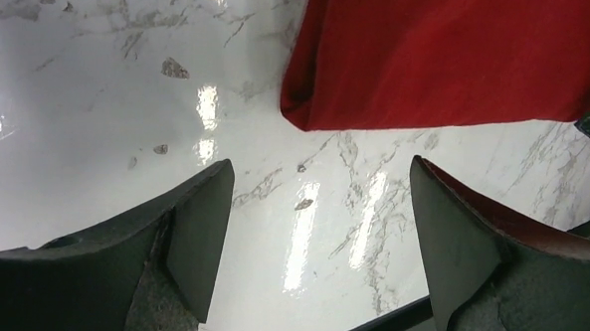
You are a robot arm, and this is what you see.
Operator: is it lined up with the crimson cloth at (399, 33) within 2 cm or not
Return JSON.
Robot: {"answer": false}
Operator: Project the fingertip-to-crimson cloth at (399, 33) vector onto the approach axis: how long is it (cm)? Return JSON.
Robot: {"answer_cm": 4.8}
